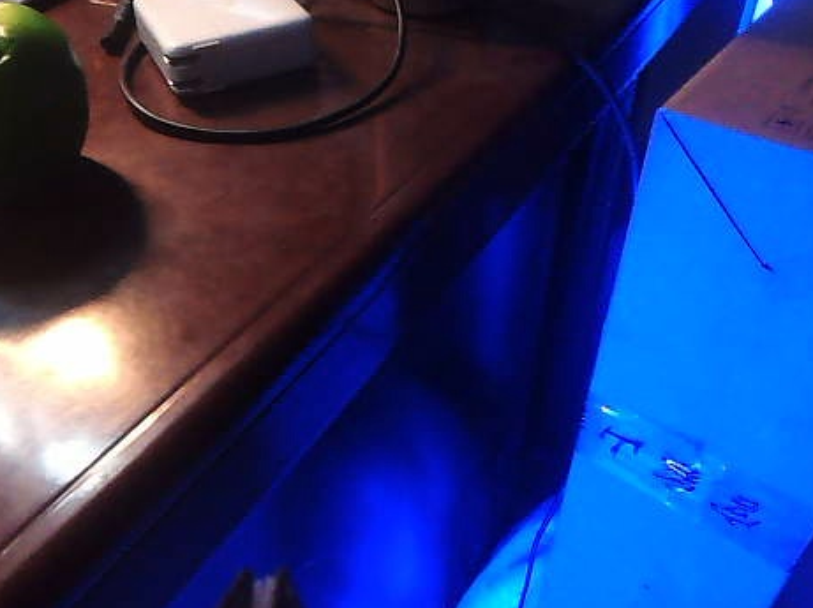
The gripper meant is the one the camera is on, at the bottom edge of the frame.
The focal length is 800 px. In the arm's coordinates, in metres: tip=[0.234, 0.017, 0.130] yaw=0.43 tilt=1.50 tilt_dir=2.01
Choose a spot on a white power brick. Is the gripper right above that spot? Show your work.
White power brick: pixel (224, 25)
Spot straight below the gripper: below the picture
Gap right in the picture ~ -0.060 m
Gap up in the picture ~ 0.348 m
Picture right, in the arm's axes = (cos(yaw), sin(yaw)) = (cos(0.43), sin(0.43)) = (0.909, 0.417)
Picture up, in the arm's axes = (-sin(yaw), cos(yaw)) = (-0.417, 0.909)
Move = gap right * picture right + gap up * picture up = -0.060 * (0.909, 0.417) + 0.348 * (-0.417, 0.909) = (-0.200, 0.291) m
Goal = tip + move = (0.234, 0.017) + (-0.200, 0.291) = (0.034, 0.308) m
Length of the move = sqrt((-0.200)**2 + 0.291**2) = 0.353 m
Lined up (within 0.02 m)? 0.353 >= 0.02, so no
